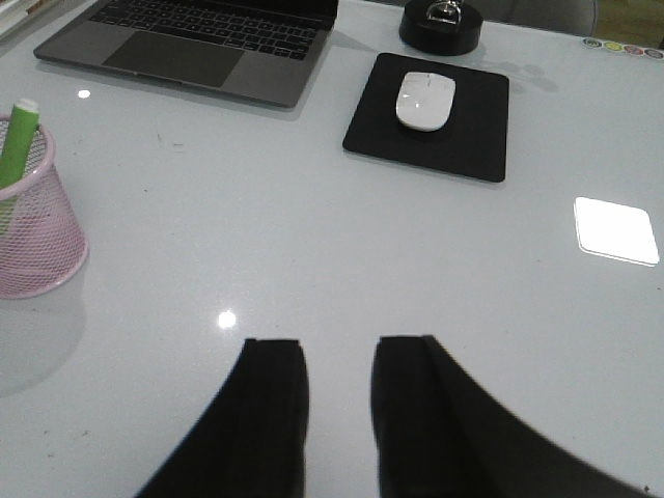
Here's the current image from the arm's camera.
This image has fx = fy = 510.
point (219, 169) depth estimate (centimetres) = 48.2
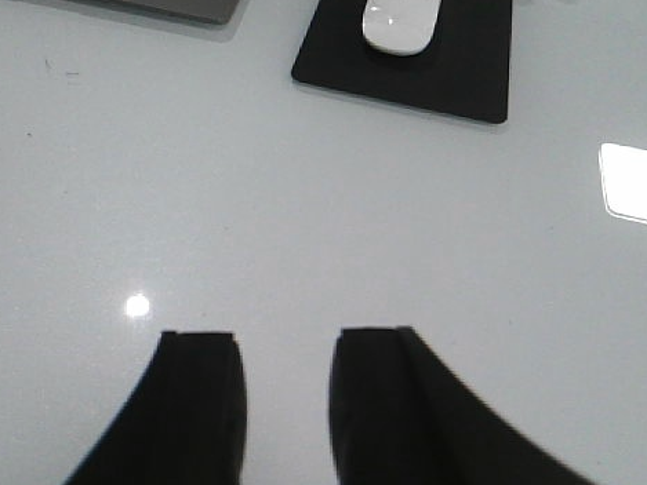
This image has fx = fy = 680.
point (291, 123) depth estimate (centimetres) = 47.7
